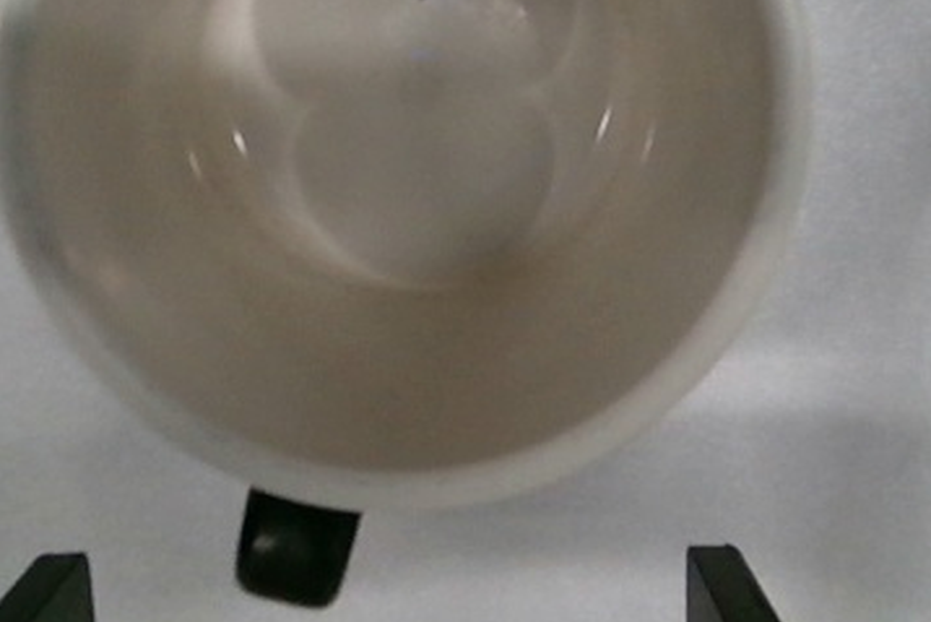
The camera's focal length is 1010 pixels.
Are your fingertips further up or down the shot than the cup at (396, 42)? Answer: Down.
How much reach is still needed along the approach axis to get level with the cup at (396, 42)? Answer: Approximately 1.7 in.
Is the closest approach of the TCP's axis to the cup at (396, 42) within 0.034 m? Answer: nope
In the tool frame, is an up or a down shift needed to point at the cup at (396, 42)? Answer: Up.
